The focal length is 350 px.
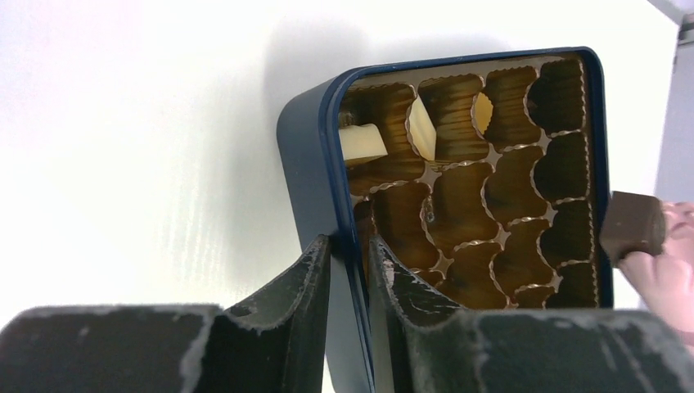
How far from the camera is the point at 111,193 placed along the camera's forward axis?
13.6 cm

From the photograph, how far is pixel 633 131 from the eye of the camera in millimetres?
335

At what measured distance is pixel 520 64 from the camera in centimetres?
17.3

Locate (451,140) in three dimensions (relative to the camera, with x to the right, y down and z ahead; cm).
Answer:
(4.9, -2.8, 17.6)

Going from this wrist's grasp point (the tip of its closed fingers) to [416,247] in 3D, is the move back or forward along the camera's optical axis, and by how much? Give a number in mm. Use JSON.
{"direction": "forward", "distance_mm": 22}

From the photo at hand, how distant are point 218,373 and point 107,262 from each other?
12.7 centimetres

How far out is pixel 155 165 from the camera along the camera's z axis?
0.145 meters

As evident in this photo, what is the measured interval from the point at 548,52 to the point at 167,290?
20.4cm

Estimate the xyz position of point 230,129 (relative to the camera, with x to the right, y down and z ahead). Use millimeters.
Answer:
(-55, -31, 159)

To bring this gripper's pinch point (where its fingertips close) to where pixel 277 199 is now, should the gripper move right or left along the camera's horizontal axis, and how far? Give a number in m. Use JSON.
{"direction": "left", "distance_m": 0.035}

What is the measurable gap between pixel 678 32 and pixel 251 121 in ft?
1.488

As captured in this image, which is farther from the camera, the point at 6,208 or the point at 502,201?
the point at 502,201

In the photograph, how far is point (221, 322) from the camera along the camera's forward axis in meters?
0.036

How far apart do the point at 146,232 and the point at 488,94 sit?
172mm

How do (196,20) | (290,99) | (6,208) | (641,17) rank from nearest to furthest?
1. (6,208)
2. (196,20)
3. (290,99)
4. (641,17)

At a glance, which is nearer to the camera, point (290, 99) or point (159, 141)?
point (159, 141)

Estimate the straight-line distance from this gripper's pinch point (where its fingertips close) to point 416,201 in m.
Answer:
0.042

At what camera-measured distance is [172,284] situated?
0.147 meters

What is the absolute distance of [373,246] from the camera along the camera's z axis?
127 millimetres

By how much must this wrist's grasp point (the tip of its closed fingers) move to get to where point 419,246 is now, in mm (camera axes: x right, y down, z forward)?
(34, 5, 22)

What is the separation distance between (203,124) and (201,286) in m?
0.070

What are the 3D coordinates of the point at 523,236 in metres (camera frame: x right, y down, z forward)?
(0.092, 0.021, 0.189)

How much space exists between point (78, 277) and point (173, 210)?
0.040 metres

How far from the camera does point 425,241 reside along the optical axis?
0.562ft

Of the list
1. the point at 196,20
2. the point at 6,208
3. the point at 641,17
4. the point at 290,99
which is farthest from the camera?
the point at 641,17

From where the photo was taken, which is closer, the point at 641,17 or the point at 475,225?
the point at 475,225

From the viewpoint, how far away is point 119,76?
0.137 m
